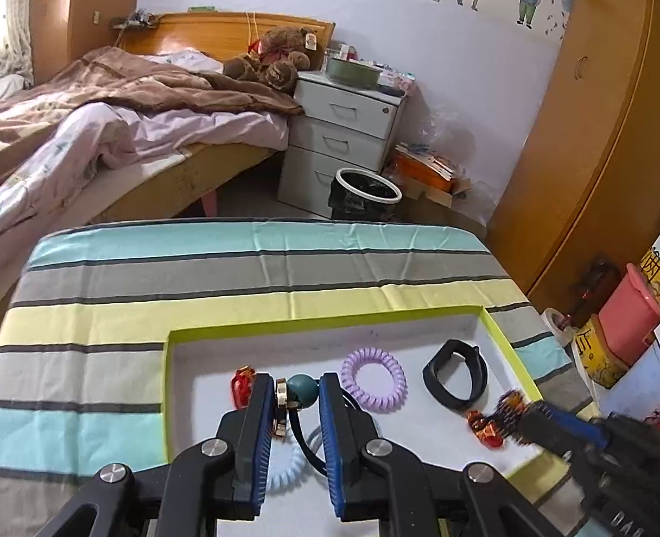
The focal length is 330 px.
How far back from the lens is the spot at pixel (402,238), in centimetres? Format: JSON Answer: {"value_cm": 42.0}
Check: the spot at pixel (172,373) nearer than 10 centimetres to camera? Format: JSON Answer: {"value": false}
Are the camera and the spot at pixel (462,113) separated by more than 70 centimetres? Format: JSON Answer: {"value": true}
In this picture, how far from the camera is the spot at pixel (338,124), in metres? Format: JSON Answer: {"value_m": 1.185}
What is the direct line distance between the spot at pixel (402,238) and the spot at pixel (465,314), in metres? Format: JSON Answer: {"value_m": 0.151}
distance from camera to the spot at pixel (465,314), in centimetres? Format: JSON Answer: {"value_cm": 29.9}
